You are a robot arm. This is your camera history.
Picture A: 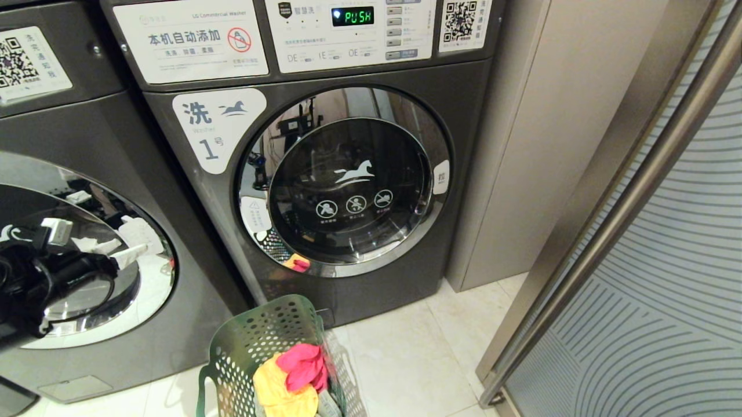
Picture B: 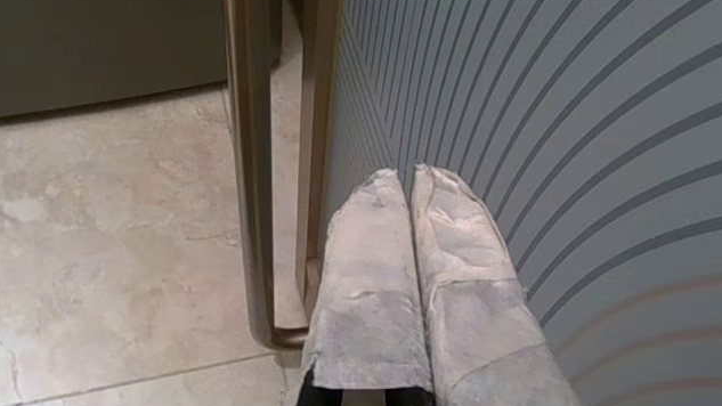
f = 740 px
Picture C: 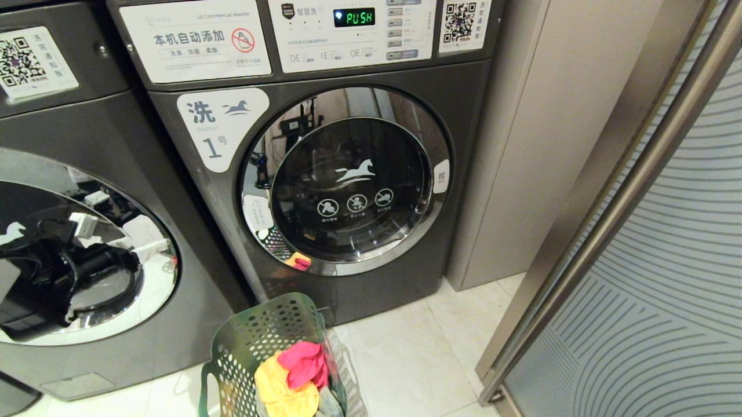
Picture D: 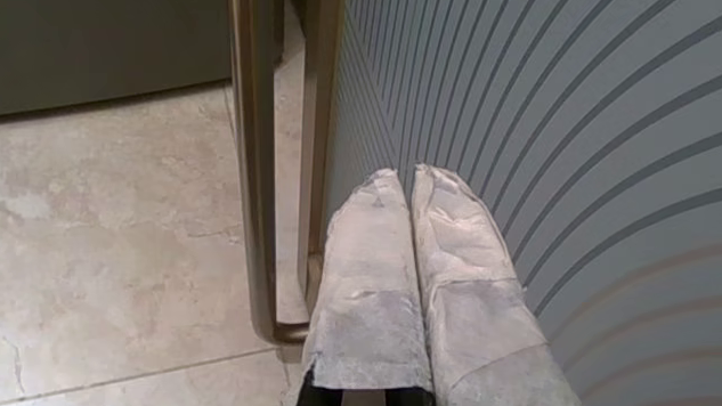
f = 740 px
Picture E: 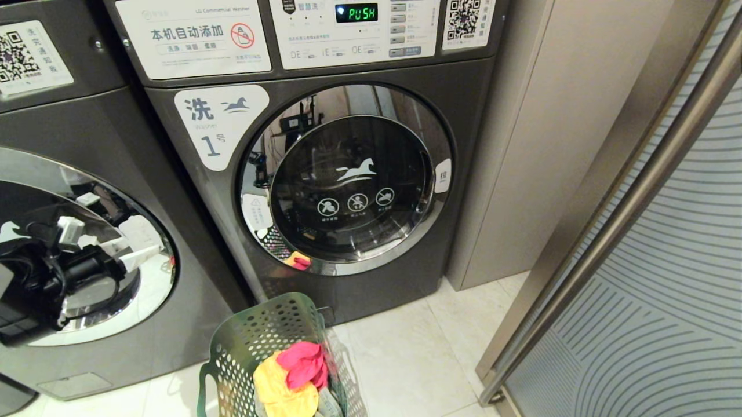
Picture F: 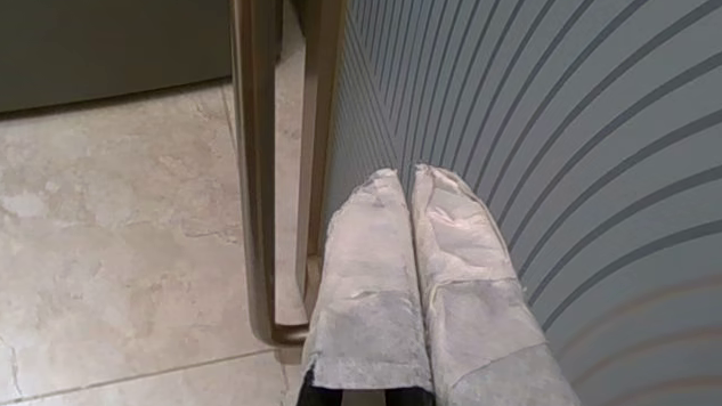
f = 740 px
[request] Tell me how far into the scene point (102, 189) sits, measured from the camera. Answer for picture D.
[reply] 88.5 cm
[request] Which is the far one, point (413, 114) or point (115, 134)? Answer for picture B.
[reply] Point (115, 134)
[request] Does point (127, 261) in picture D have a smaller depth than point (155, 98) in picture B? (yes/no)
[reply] Yes
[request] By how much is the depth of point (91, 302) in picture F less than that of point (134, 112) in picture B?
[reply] 15.1 cm
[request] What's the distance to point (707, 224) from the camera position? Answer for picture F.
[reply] 20.0 cm
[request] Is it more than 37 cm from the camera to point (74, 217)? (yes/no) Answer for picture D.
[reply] Yes
